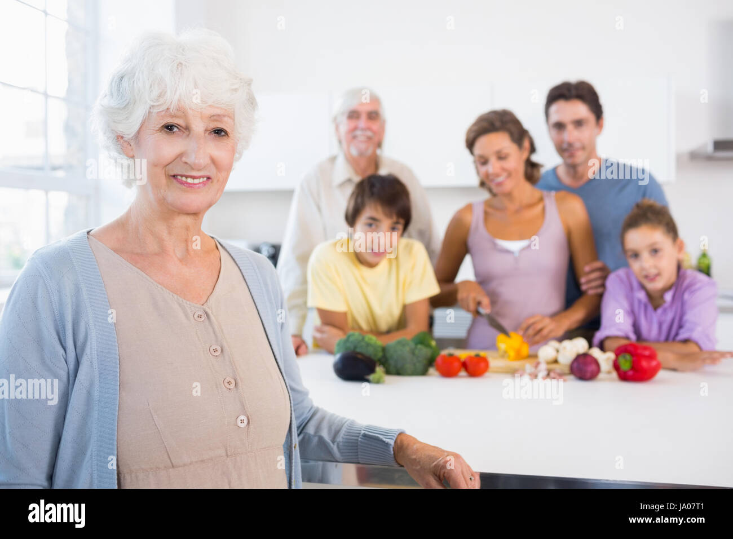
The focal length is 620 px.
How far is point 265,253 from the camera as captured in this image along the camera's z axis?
338 cm

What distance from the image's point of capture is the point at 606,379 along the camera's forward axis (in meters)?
1.42

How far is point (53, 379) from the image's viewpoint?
74 cm

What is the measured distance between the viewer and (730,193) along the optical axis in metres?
3.20

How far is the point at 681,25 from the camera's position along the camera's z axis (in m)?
3.21

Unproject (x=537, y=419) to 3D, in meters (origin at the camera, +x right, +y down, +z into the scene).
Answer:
(0.30, 0.27, 1.11)

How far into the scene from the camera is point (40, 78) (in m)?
2.46

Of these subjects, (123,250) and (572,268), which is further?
(572,268)

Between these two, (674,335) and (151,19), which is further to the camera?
(151,19)

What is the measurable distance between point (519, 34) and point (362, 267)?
2.19 m

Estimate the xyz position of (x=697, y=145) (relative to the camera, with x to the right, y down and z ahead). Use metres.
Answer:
(1.70, -0.64, 3.19)

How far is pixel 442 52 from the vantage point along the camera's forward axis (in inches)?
136

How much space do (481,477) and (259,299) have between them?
415 millimetres

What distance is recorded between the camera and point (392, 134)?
3.13m

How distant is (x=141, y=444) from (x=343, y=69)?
3062 mm

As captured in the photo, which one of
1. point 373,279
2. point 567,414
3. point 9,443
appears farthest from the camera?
point 373,279

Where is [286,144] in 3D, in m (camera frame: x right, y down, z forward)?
(-0.42, -0.65, 3.23)

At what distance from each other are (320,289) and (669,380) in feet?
2.95

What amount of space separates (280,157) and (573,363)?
7.26 feet

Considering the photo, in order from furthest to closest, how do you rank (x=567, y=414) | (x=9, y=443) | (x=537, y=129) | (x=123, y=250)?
(x=537, y=129), (x=567, y=414), (x=123, y=250), (x=9, y=443)

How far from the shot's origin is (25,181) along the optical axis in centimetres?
241

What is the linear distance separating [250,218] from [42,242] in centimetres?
131

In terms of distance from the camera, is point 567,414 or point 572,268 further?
point 572,268
